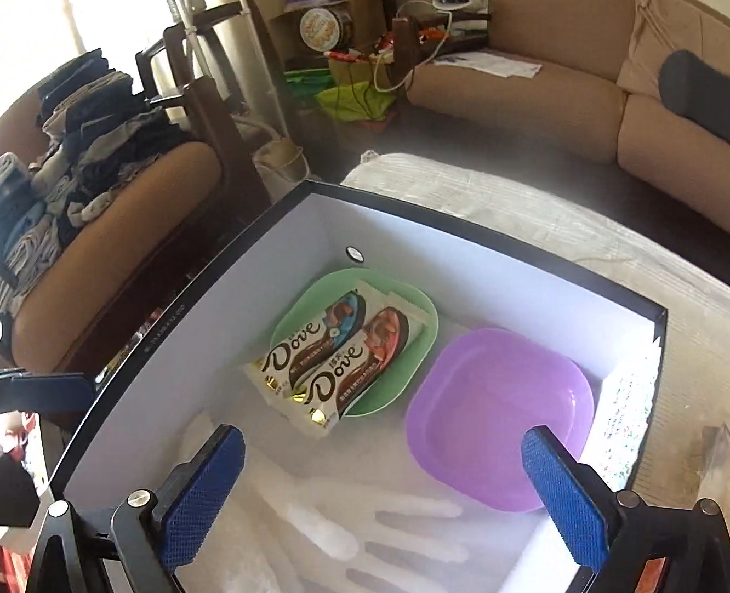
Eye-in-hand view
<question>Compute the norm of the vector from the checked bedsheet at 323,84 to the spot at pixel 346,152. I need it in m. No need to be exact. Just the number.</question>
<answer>Not in the image</answer>
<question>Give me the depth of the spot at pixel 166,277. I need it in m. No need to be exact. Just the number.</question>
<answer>0.76</answer>
